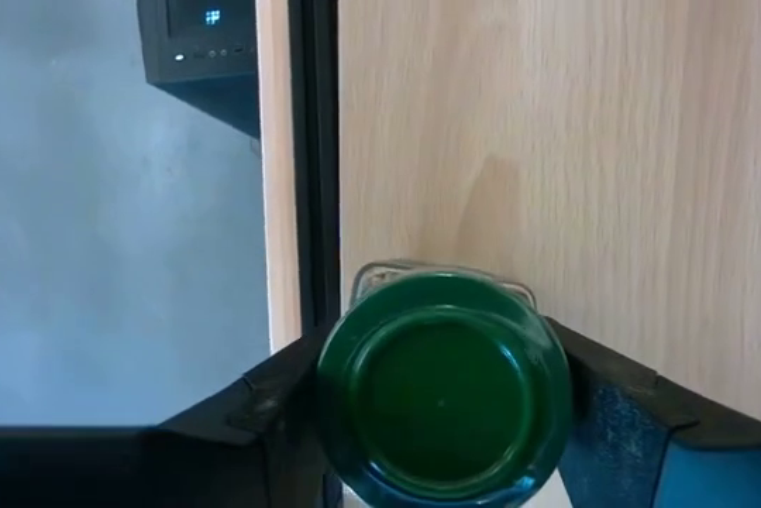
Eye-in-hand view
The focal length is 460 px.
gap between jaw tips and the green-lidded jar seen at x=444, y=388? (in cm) about 3.8 cm
